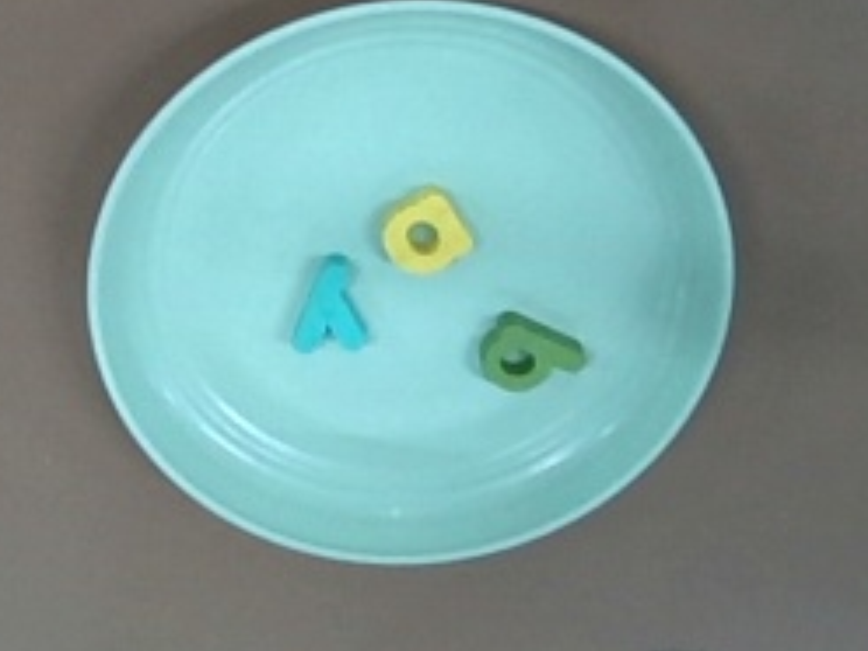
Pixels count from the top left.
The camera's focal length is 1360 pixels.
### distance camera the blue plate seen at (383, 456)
roughly 18.3 inches

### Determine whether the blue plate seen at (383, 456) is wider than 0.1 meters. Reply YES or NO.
YES

